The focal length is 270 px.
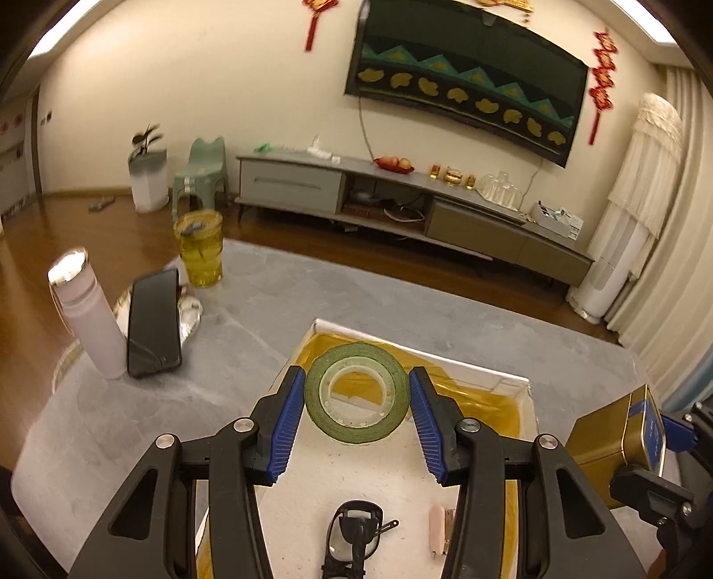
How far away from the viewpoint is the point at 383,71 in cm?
110.6

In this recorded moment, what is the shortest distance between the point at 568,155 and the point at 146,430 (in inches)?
84.17

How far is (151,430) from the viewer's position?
22.5 cm

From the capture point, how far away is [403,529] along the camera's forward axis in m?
0.200

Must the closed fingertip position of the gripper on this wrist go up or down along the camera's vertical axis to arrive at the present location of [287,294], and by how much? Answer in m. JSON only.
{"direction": "up", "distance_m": 0.047}

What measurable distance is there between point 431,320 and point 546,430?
274mm

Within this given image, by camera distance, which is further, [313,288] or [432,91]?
[432,91]

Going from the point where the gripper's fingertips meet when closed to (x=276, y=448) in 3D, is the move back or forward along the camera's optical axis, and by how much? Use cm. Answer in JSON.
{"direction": "back", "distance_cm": 5.8}

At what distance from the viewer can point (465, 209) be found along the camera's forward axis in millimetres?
1319

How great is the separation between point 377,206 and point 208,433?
1.479 meters

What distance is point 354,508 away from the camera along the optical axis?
0.640 feet

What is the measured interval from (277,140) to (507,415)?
6.155 feet

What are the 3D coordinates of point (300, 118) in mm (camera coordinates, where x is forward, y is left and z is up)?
(1427, 352, 1159)

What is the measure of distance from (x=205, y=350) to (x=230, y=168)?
182.8cm

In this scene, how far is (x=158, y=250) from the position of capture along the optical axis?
4.196 feet

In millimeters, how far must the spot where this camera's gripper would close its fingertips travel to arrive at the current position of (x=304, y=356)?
115

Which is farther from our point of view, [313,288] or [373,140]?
[373,140]

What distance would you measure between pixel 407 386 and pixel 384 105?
171.6 cm

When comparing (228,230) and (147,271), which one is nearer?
(147,271)

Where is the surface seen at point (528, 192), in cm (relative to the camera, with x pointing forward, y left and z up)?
(147.8, -116.6, 73.8)

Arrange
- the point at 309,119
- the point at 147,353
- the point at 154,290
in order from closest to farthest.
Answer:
the point at 147,353 < the point at 154,290 < the point at 309,119

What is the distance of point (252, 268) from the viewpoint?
1.615 ft

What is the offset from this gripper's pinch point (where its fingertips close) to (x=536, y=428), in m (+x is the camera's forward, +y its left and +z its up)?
(0.050, -0.157, -0.076)

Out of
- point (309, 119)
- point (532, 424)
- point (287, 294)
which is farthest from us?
point (309, 119)

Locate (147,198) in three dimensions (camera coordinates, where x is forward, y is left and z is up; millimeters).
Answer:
(1530, 1592, 786)

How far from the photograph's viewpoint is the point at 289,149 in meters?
1.539

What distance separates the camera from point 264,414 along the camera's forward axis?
0.084 m
